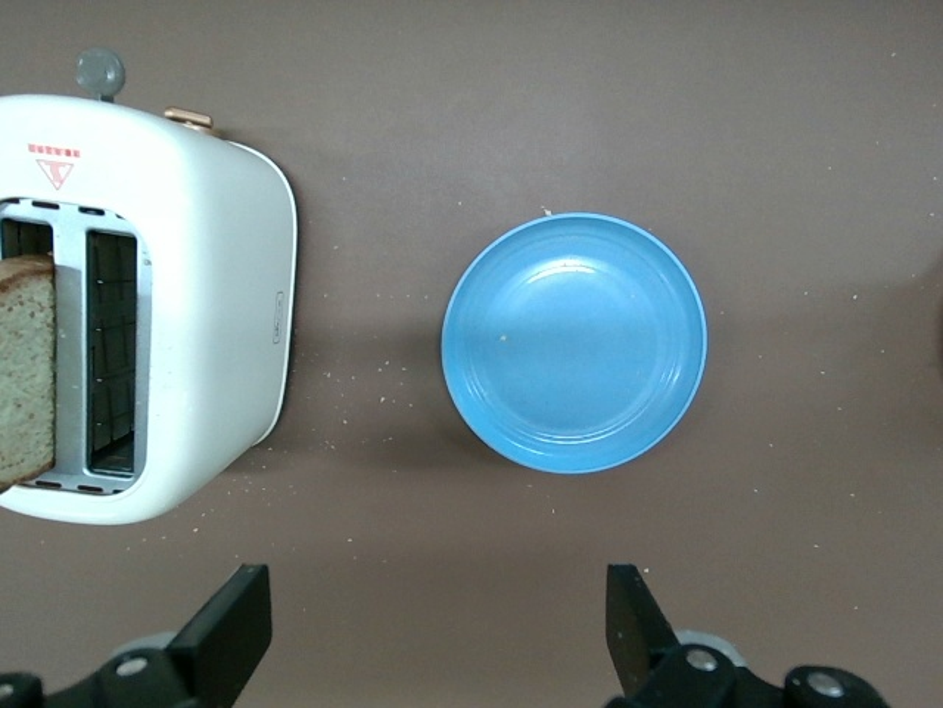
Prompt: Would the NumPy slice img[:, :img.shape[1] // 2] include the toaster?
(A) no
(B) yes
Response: (B) yes

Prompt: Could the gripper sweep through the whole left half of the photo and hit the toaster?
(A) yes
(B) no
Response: (A) yes

